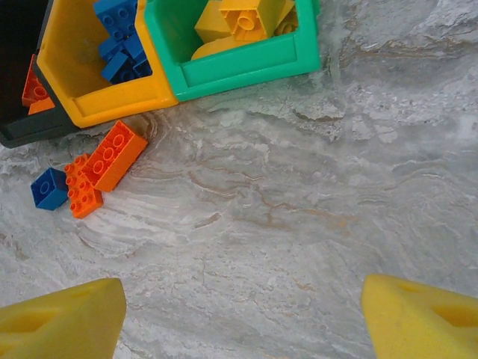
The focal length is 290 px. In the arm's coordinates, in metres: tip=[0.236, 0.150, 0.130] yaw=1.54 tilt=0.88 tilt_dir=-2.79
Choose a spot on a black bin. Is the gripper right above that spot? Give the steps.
Black bin: pixel (30, 131)
Going straight down, the gripper lands at: (315, 288)
Error right in the picture: about -0.286 m
Error up in the picture: about 0.166 m
Picture right, in the arm's axes = (cos(yaw), sin(yaw)) = (cos(1.54), sin(1.54)) = (0.031, 1.000)
Picture up, in the arm's axes = (-sin(yaw), cos(yaw)) = (-1.000, 0.031)
Move = error right * picture right + error up * picture up = -0.286 * (0.031, 1.000) + 0.166 * (-1.000, 0.031) = (-0.175, -0.281) m
New position = tip + move = (0.236, 0.150) + (-0.175, -0.281) = (0.061, -0.131) m
Distance to move = sqrt((-0.175)^2 + (-0.281)^2) = 0.331 m
Lined up (within 0.02 m)? 0.331 >= 0.02, so no
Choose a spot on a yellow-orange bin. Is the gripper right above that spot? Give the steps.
Yellow-orange bin: pixel (113, 105)
Going straight down, the gripper lands at: (315, 288)
Error right in the picture: about -0.160 m
Error up in the picture: about 0.162 m
Picture right, in the arm's axes = (cos(yaw), sin(yaw)) = (cos(1.54), sin(1.54)) = (0.031, 1.000)
Picture up, in the arm's axes = (-sin(yaw), cos(yaw)) = (-1.000, 0.031)
Move = error right * picture right + error up * picture up = -0.160 * (0.031, 1.000) + 0.162 * (-1.000, 0.031) = (-0.167, -0.155) m
New position = tip + move = (0.236, 0.150) + (-0.167, -0.155) = (0.069, -0.005) m
Distance to move = sqrt((-0.167)^2 + (-0.155)^2) = 0.228 m
Lined up (within 0.02 m)? 0.228 >= 0.02, so no
